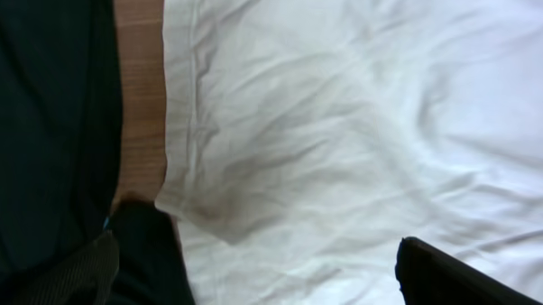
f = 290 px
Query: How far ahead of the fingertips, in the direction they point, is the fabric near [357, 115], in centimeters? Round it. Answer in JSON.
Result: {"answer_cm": 19}
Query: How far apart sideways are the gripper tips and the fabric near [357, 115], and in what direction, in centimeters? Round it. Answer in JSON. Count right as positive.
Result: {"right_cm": 9}
